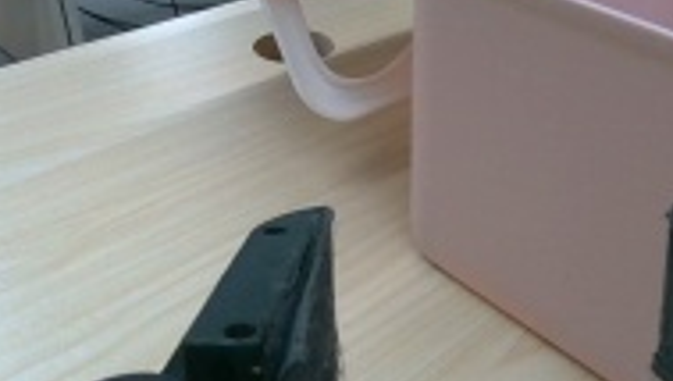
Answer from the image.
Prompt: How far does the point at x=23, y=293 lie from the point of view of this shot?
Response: about 30.2 cm

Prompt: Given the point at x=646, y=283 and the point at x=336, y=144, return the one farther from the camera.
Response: the point at x=336, y=144

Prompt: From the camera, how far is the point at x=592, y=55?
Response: about 20.3 cm

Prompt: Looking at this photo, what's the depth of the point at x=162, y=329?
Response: about 28.4 cm

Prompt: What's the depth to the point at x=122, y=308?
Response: about 29.3 cm

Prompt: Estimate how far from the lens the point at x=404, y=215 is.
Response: about 33.9 cm

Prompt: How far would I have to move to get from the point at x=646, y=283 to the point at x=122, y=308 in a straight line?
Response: about 18.5 cm

